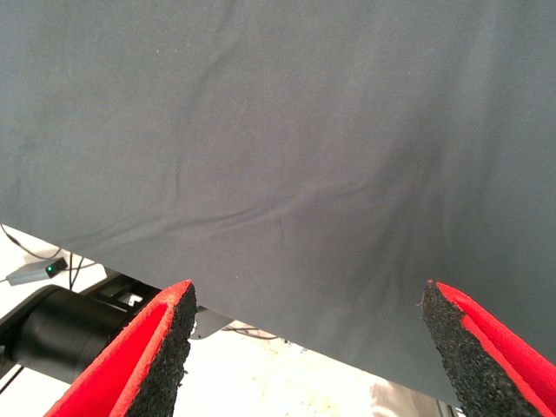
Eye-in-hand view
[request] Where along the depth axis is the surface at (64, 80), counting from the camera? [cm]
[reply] Approx. 21.1 centimetres
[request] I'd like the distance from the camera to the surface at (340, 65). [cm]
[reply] Approx. 18.5 centimetres
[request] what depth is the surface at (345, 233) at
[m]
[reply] Approx. 0.220 metres
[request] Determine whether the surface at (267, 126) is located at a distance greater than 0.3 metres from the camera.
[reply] Nope
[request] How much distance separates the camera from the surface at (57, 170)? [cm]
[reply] Approx. 23.6 centimetres
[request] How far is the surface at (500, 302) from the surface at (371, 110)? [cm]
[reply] Approx. 15.3 centimetres
